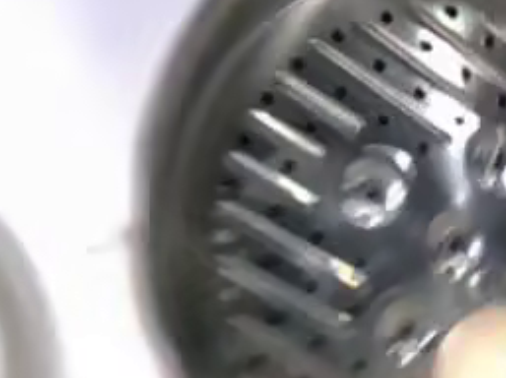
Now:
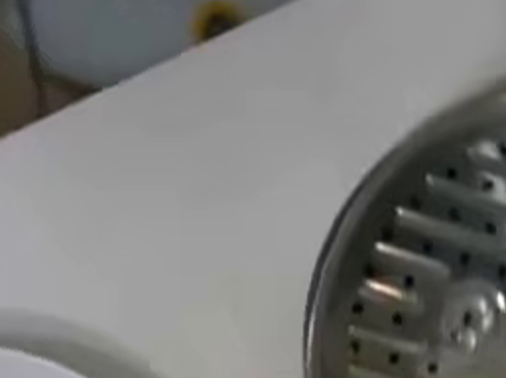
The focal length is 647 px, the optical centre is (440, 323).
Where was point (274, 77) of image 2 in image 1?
out of view
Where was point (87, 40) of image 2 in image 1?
out of view
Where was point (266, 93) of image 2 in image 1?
out of view
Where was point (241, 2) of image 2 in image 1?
out of view
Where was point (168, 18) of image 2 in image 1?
out of view
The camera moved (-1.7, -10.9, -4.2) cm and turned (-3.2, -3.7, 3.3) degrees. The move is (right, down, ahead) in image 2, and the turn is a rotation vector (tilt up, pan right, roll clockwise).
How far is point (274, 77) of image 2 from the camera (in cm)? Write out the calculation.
Match in image 1: out of view, so can't triangulate
Depth by eye ~ 48.8 cm
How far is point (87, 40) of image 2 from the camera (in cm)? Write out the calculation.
Match in image 1: out of view, so can't triangulate
Depth by eye ~ 91.1 cm
